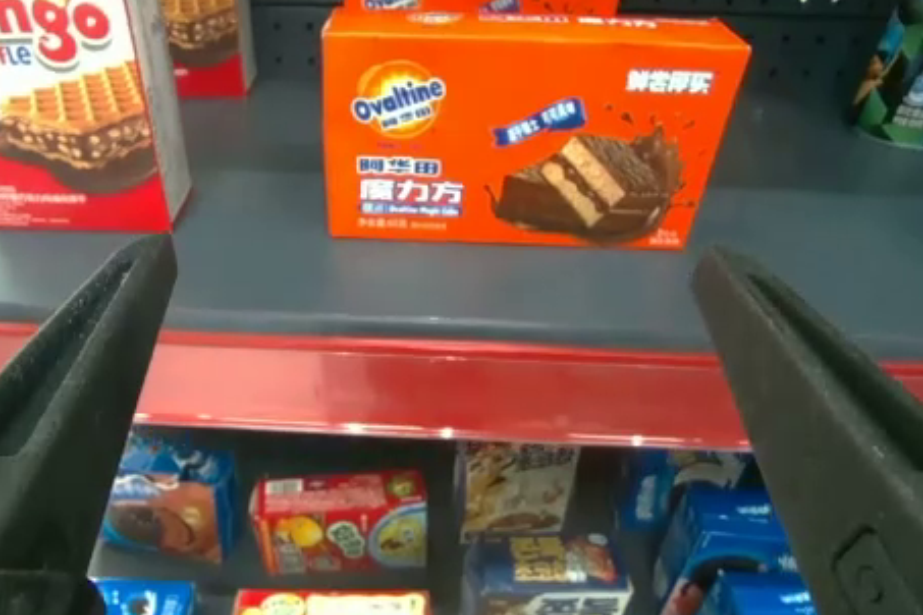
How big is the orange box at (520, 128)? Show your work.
Real span ~ 16.7 cm
Edge pixels: (323, 122), (721, 135)
Span in the image = sqrt((721 - 323)**2 + (135 - 122)**2) = 398 px
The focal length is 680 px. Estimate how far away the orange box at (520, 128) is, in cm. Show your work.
Distance = focal length * real span / span in the image = 680 * 16.7 / 398 = 28.5 cm
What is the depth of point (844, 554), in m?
0.083
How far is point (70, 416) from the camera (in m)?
0.081
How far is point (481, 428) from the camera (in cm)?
27.4
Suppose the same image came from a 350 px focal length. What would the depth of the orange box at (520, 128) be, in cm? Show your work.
Distance = focal length * real span / span in the image = 350 * 16.7 / 398 = 14.7 cm
